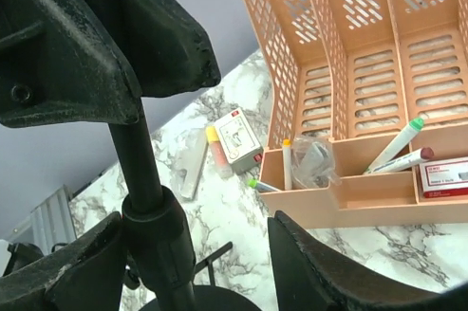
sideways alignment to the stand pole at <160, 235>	14 millimeters left
